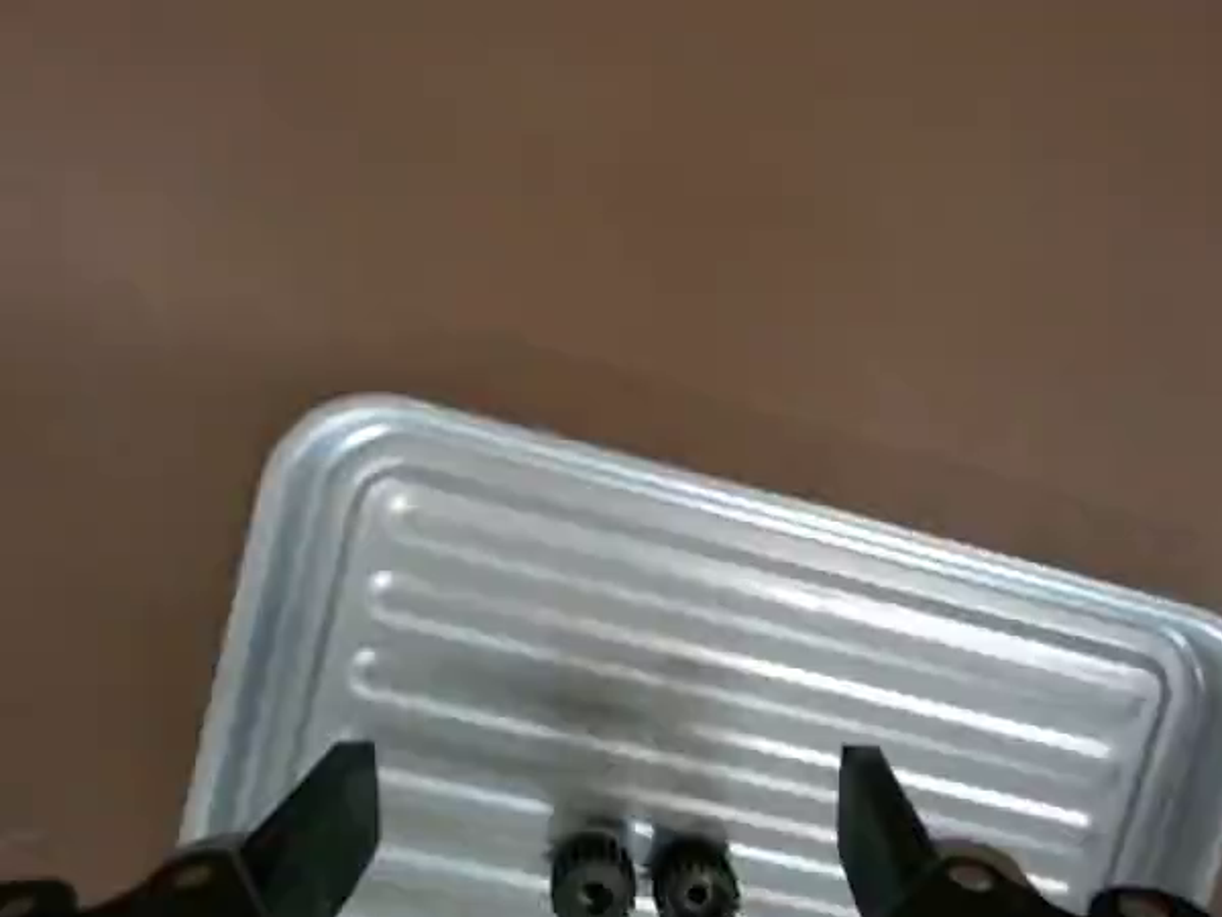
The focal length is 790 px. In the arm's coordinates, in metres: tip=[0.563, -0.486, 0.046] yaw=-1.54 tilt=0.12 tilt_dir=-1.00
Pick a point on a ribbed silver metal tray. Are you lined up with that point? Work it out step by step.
Ribbed silver metal tray: pixel (897, 663)
Going straight down, the gripper lands at: (608, 685)
Error right in the image ≈ 0.076 m
Error up in the image ≈ 0.004 m
Image right, in the arm's axes = (cos(yaw), sin(yaw)) = (cos(-1.54), sin(-1.54)) = (0.031, -1.000)
Image up, in the arm's axes = (-sin(yaw), cos(yaw)) = (1.000, 0.031)
Move = error right × image right + error up × image up = 0.076 × (0.031, -1.000) + 0.004 × (1.000, 0.031) = (0.006, -0.076) m
Goal = tip + move = (0.563, -0.486) + (0.006, -0.076) = (0.569, -0.562) m
Distance to move = √(0.006² + (-0.076)²) = 0.076 m
Lined up (within 0.02 m)? 0.076 ≥ 0.02, so no
